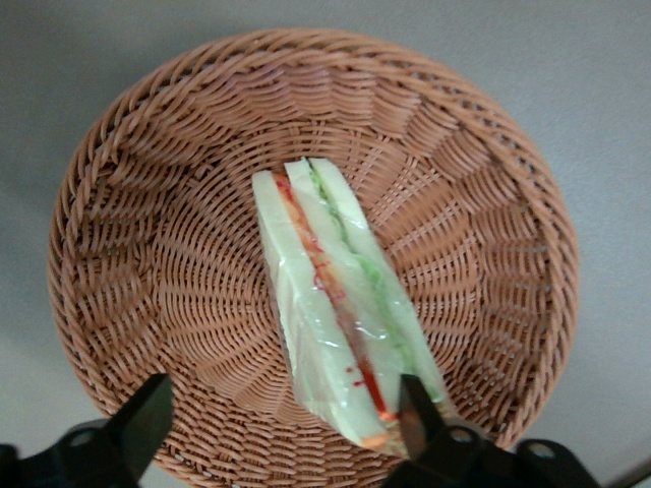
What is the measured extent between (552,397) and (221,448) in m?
0.240

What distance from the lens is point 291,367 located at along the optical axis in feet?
0.632

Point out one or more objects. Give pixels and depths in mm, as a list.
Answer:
- sandwich (337, 296): 172 mm
- reddish-brown wicker basket (152, 254): 260 mm

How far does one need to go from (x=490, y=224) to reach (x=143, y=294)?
0.740ft

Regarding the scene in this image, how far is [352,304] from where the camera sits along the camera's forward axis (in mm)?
171

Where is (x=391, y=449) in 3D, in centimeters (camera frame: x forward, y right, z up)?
(15.6, 2.5, -8.0)

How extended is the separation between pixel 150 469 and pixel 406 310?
0.980ft

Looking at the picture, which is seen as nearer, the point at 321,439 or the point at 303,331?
the point at 303,331

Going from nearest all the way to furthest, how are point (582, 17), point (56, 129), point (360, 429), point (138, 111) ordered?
point (360, 429)
point (138, 111)
point (582, 17)
point (56, 129)

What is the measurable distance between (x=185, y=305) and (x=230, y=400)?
0.272 ft

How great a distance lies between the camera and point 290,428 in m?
0.294

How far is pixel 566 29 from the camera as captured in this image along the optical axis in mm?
210

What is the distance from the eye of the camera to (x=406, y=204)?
9.25 inches

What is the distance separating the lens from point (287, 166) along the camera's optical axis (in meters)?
0.208

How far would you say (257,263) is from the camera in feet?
0.841

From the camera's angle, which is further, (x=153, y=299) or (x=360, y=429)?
(x=153, y=299)

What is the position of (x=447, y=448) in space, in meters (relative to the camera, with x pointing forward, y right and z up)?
(0.100, 0.030, -0.051)

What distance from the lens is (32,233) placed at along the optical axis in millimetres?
275
